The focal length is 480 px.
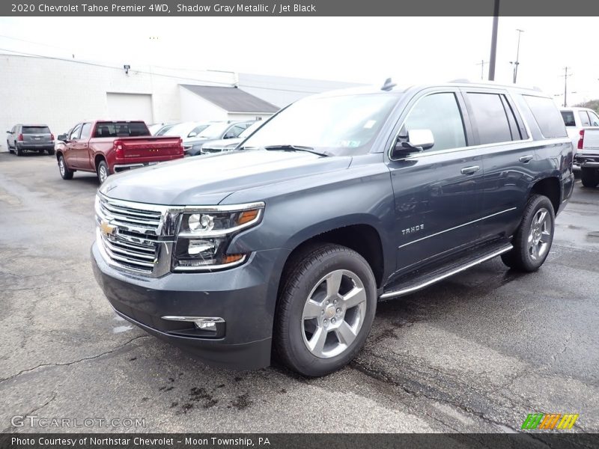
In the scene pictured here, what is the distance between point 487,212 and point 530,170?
2.93 ft

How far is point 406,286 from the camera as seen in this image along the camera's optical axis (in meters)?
3.62

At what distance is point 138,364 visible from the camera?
3328 millimetres

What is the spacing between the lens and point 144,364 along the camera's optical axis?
131 inches

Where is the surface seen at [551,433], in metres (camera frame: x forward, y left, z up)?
(2.54, -1.35, -1.12)

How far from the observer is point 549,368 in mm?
3201

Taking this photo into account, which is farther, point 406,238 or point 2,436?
point 406,238

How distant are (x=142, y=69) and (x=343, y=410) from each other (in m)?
38.2

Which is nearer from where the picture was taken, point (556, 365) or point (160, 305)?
point (160, 305)

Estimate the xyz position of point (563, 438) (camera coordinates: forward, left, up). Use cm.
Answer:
(250, -138, -113)

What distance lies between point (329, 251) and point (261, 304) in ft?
1.96

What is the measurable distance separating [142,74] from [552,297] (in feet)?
122

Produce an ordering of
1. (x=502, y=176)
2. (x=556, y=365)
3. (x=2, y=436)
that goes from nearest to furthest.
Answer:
(x=2, y=436) < (x=556, y=365) < (x=502, y=176)

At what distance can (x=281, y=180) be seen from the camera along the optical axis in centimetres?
290

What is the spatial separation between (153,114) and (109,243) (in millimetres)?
37219

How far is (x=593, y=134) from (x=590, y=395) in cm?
1088

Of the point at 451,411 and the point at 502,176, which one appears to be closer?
the point at 451,411

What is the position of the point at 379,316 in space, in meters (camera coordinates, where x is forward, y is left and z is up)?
(4.14, -0.70, -0.80)

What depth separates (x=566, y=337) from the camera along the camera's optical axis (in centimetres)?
365

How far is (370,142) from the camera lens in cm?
350

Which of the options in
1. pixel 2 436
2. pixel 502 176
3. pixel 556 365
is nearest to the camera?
pixel 2 436

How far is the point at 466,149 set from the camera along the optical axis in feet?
13.5

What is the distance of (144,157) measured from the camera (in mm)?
11828
